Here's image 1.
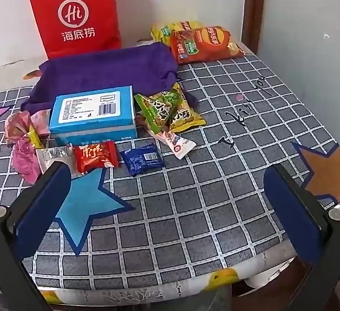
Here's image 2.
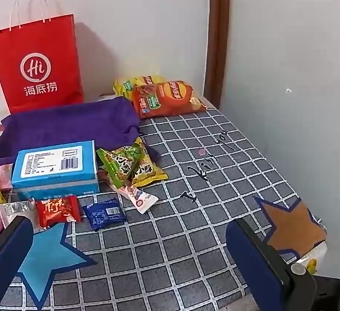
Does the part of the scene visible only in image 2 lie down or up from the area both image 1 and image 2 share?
up
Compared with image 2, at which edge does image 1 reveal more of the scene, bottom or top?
bottom
